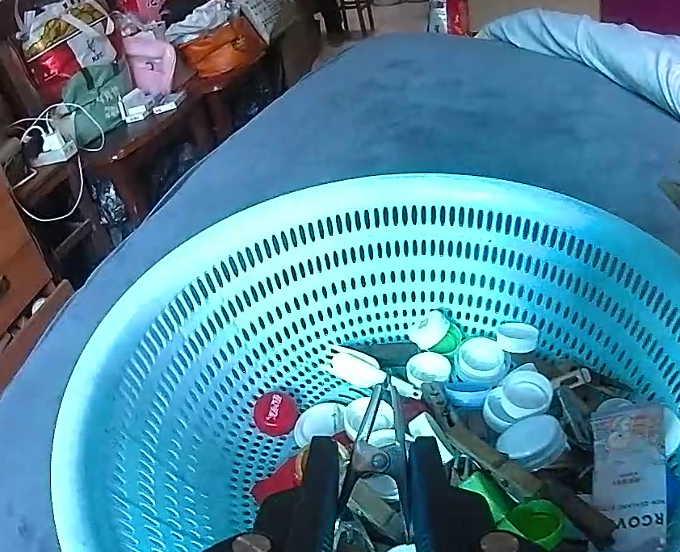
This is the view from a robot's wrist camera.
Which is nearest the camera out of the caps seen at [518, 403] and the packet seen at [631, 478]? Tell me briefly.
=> The packet is the nearer one.
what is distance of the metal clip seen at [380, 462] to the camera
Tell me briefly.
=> It's 9.8in away.
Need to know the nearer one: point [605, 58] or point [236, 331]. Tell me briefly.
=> point [236, 331]
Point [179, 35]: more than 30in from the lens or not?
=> yes
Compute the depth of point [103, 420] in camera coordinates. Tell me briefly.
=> It's 8.2in away.
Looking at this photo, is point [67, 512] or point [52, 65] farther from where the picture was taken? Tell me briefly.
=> Point [52, 65] is the farther one.
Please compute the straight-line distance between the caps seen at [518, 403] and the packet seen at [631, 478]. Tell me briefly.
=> Around 3.4in.
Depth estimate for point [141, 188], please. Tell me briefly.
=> 47.9in or so.
